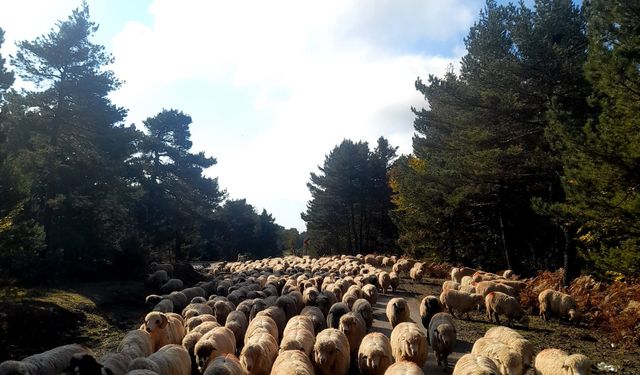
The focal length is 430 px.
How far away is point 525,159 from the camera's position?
73.4ft

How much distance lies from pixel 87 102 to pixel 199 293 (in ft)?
47.9

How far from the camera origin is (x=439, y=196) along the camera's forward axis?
32031 millimetres

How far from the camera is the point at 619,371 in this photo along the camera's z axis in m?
11.2

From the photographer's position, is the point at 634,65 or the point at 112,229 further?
the point at 112,229

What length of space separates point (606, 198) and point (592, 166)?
1.20 meters

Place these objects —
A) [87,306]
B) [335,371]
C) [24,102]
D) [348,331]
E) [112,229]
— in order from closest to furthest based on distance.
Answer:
[335,371], [348,331], [87,306], [24,102], [112,229]

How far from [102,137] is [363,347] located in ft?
80.3

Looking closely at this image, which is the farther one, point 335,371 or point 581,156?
point 581,156

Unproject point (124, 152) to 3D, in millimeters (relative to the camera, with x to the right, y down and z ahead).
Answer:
(-13408, -2400, 29734)

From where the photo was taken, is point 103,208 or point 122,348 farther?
point 103,208

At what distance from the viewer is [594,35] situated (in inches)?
647

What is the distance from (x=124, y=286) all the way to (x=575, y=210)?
80.1 ft

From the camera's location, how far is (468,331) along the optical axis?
1581 centimetres

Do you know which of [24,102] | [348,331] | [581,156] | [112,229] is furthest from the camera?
[112,229]

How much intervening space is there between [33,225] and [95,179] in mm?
8885

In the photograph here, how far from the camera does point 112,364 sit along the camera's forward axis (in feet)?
29.6

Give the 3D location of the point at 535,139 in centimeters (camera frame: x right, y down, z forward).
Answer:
(1166, -260, 2345)

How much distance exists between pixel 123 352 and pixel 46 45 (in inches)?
916

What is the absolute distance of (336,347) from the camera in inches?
385

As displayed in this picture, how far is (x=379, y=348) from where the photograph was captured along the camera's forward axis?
9.65 meters

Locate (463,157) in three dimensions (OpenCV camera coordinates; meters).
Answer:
(8.64, -1.81, 26.11)

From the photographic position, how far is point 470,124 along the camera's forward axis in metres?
25.2
